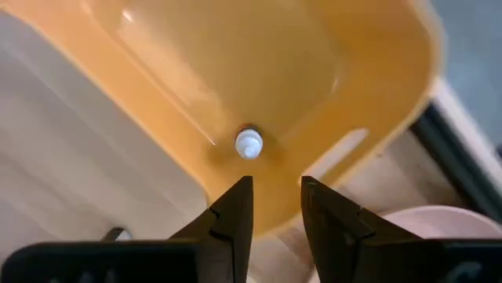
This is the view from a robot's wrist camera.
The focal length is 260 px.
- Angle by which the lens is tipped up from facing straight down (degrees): 11
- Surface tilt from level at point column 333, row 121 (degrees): 50
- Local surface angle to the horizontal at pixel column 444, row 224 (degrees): 12
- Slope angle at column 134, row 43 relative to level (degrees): 6
